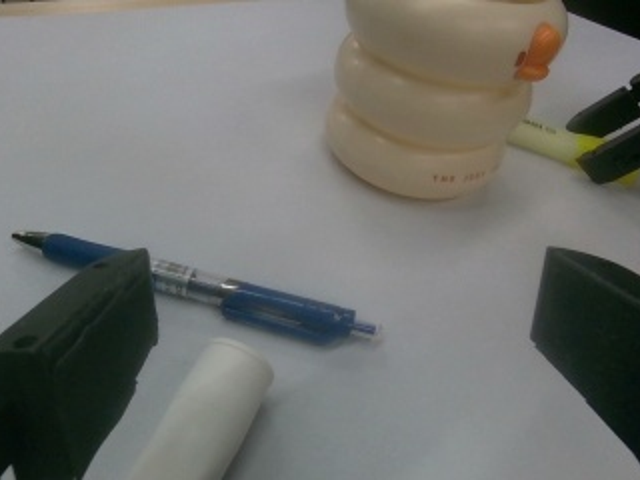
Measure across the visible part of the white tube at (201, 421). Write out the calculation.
True size: about 2.3 cm
Opposite edges: (170, 402), (240, 444)
Apparent size = sqrt((240 - 170)^2 + (444 - 402)^2) = 82 px
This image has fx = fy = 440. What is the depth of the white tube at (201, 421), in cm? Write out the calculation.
Distance = focal length * true size / apparent size = 440 * 2.3 / 82 = 12.3 cm
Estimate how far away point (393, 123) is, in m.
0.204
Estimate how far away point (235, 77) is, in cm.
31.1
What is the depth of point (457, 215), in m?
0.232
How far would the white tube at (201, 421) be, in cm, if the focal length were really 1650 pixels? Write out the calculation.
Distance = focal length * true size / apparent size = 1650 * 2.3 / 82 = 46.3 cm
